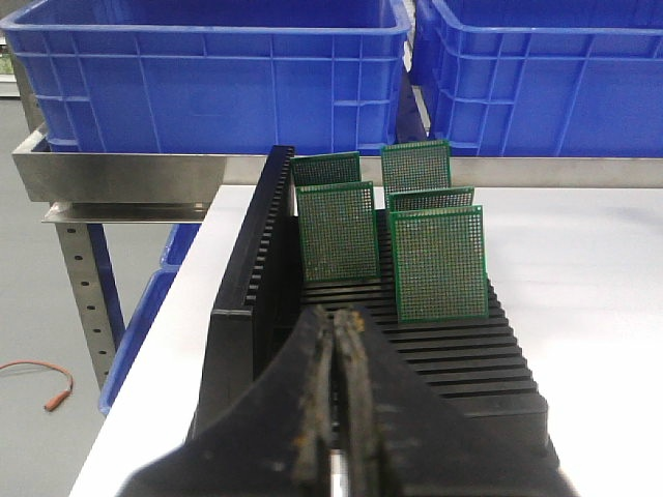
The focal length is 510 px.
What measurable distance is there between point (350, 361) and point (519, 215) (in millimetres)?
501

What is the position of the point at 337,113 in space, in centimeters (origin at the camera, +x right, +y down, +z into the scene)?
(0.5, -12.6, 56.4)

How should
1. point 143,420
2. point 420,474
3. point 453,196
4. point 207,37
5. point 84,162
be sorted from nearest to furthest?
point 420,474, point 143,420, point 453,196, point 207,37, point 84,162

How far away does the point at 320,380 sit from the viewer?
8.2cm

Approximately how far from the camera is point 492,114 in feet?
1.859

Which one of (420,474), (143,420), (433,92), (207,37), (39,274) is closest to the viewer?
(420,474)

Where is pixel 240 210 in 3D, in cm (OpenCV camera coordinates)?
(-9.8, -1.8, 54.8)

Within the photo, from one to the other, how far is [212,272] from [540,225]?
33.4 cm

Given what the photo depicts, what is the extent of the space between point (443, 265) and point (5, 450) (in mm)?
1218

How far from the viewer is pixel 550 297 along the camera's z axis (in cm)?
42.5

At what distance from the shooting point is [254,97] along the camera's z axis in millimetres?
554

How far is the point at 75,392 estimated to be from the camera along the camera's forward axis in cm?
127.7

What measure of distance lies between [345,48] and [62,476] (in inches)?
42.17

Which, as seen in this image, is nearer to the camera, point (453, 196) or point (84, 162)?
point (453, 196)

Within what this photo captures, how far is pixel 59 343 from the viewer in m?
1.427

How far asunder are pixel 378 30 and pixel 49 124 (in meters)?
0.380

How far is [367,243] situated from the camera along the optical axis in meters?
0.390

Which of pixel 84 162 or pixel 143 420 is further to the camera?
pixel 84 162

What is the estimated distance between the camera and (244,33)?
51.2cm

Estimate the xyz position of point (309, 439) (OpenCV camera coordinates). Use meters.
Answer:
(-0.003, 0.026, 0.064)

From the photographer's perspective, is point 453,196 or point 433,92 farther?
point 433,92

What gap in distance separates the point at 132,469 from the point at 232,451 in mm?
273

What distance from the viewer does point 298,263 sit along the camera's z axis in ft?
1.296
